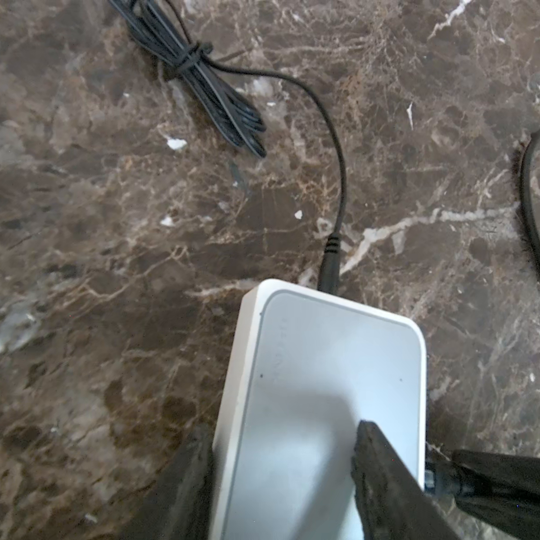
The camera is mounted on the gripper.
Relative to where the gripper currently aims, the black power lead @ 183,53 lies 3.8 cm left and 10.6 cm up.
Along the camera's viewing axis, the black power lead @ 183,53 is 12.2 cm out.
